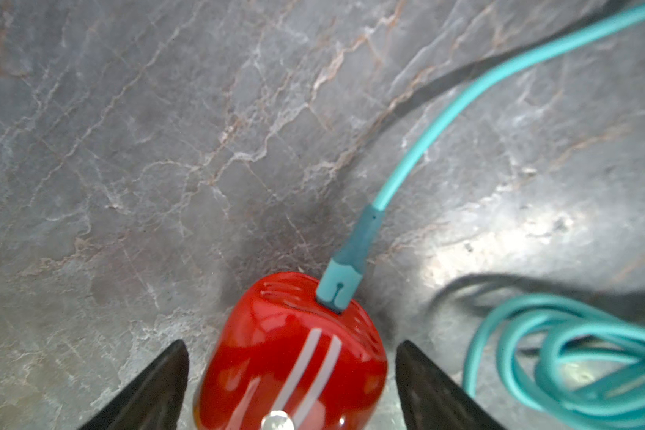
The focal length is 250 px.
### Relative to the claw's center line in the wrist camera, how far up or down is the teal connector located at <345, 278>? Measure in centimetres.
up 3 centimetres

### What distance lies between the red shaver located at <278, 329> and the tips of the gripper? Measure in centimetres.
3 centimetres

### Do I correct left or right to get aligned with the teal connector located at <345, 278>?
right

